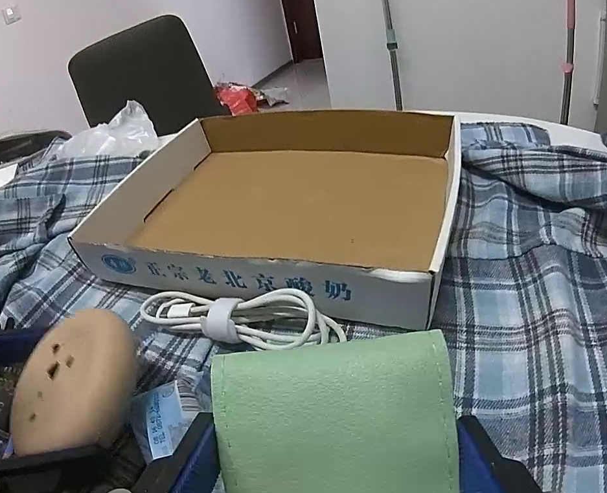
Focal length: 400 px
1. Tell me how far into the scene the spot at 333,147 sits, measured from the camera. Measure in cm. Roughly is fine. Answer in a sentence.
The spot at 333,147 sits 34 cm from the camera.
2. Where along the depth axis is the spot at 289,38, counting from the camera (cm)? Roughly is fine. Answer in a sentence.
From where the picture was taken, the spot at 289,38 is about 380 cm away.
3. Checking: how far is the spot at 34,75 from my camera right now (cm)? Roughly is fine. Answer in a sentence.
The distance between the lens and the spot at 34,75 is 142 cm.
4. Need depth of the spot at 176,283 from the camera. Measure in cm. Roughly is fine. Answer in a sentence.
The distance between the lens and the spot at 176,283 is 23 cm.
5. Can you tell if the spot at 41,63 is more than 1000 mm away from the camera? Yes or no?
Yes
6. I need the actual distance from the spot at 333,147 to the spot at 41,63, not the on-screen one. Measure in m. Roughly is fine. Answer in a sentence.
The actual distance between the spot at 333,147 and the spot at 41,63 is close to 1.87 m.
